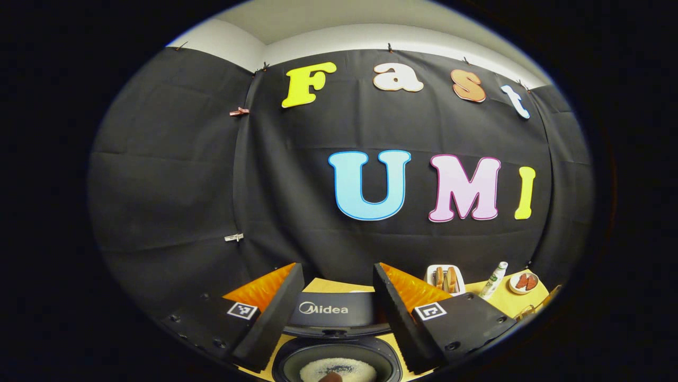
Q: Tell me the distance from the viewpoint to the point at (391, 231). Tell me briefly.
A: The range from the camera to the point at (391, 231) is 643 millimeters.
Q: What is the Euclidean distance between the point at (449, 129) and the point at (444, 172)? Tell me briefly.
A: The 3D distance between the point at (449, 129) and the point at (444, 172) comes to 221 millimeters.
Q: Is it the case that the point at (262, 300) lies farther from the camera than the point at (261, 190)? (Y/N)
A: N
